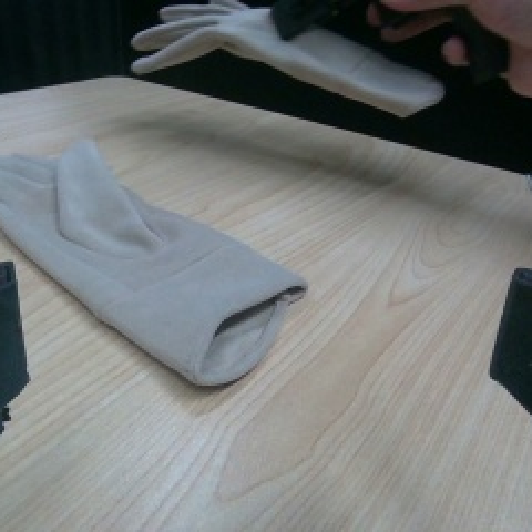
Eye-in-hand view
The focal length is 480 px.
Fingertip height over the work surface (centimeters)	6
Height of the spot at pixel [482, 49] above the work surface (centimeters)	10
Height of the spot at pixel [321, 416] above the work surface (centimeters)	0
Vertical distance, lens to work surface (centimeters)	13
